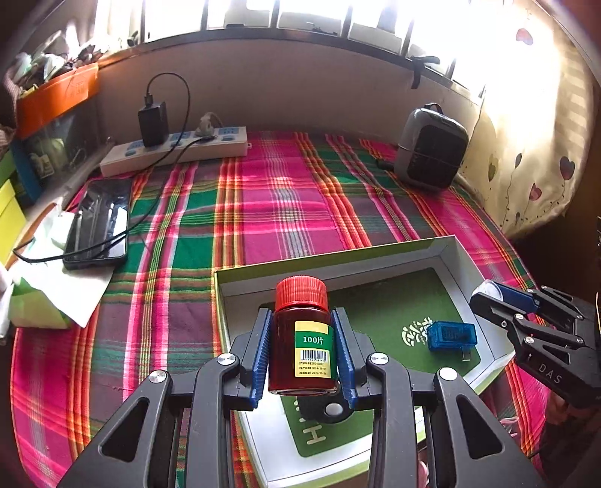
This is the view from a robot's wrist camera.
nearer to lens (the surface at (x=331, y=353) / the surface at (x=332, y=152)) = surface at (x=331, y=353)
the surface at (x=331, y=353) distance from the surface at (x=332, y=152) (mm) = 362
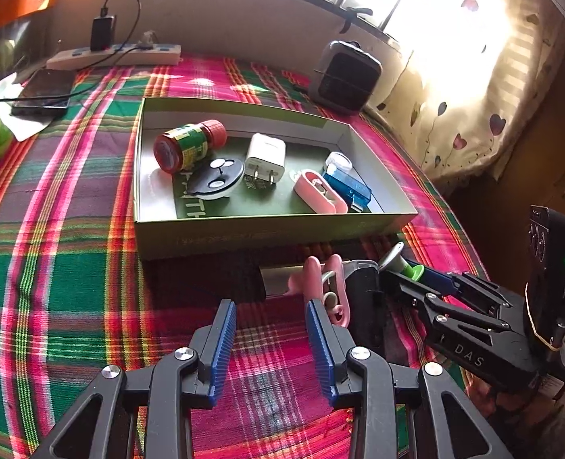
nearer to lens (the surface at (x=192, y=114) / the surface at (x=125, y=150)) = surface at (x=125, y=150)
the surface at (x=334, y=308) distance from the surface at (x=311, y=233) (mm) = 55
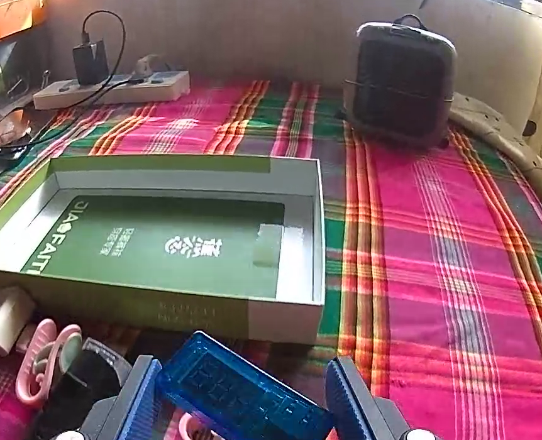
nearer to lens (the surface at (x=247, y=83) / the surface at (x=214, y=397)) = surface at (x=214, y=397)
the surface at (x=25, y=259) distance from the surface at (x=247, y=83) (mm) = 438
